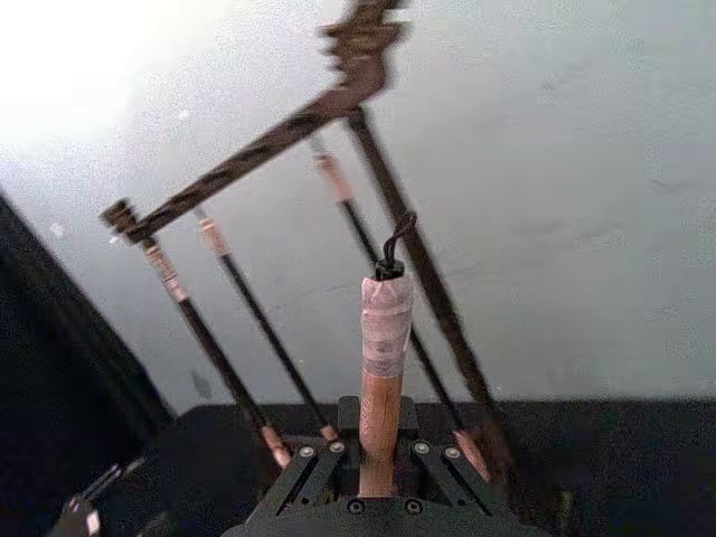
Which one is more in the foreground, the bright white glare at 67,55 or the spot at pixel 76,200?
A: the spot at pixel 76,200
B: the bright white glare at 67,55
B
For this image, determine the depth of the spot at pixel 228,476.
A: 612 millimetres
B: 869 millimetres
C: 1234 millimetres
A
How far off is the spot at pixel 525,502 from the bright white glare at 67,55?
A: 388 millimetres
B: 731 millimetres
B
